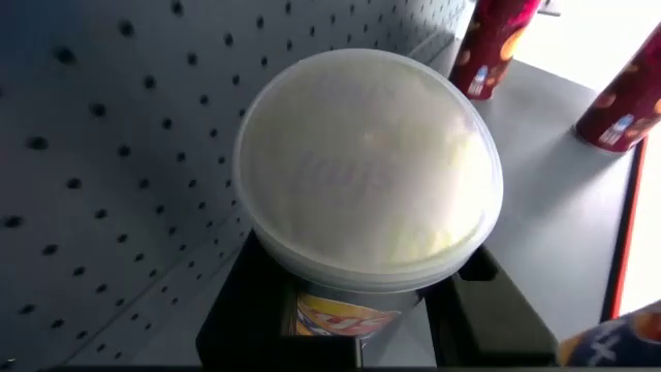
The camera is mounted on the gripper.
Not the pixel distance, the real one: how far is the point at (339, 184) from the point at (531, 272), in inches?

Around 11.3in, point to point.

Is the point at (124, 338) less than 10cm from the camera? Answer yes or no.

No.

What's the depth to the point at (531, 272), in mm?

It's roughly 288mm from the lens.

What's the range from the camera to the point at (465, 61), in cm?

I'd estimate 39.5cm.

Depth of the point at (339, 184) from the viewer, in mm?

Roughly 67mm from the viewpoint.

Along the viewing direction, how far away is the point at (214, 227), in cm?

Looks like 26.6cm.

